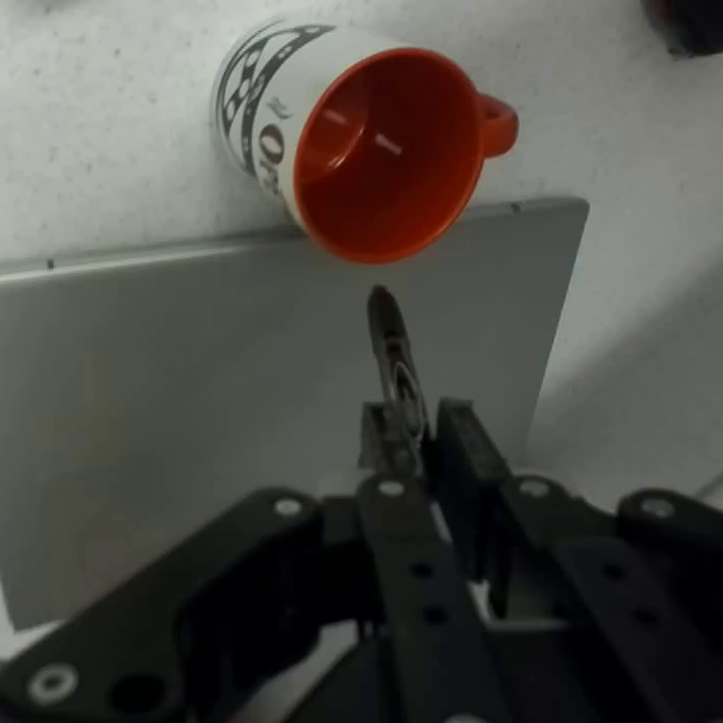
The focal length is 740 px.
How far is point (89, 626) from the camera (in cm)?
9.4
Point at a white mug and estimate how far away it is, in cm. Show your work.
Pixel: (363, 146)
Edges: (245, 39), (460, 214)
Span in pixels = sqrt((460 - 245)^2 + (214 - 39)^2) = 277 px
Physical span ≈ 11.8 cm
Distance from the camera = focal length * physical span / span in pixels = 740 * 11.8 / 277 = 31.5 cm
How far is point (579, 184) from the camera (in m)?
0.444
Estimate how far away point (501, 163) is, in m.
0.413
